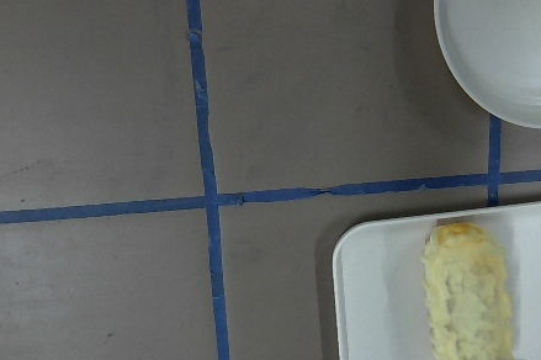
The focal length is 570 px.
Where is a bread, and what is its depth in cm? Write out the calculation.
Position in the image: (468, 305)
Opposite edges: (429, 316), (510, 306)
Span in pixels = sqrt((510 - 429)^2 + (316 - 306)^2) = 82 px
Real span: about 6.5 cm
Distance = focal length * real span / span in pixels = 570 * 6.5 / 82 = 45.2 cm
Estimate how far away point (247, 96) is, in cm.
44.7
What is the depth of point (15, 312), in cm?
46.7
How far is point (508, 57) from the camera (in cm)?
45.8
